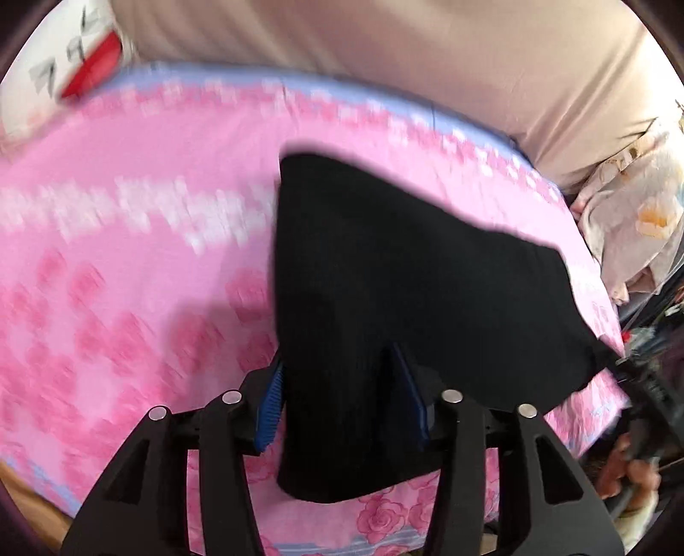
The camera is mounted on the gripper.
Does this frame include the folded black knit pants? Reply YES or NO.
YES.
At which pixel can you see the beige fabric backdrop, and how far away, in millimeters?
385,56, 328 millimeters
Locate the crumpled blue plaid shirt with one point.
Not in view.
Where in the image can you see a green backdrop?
Green backdrop not found.
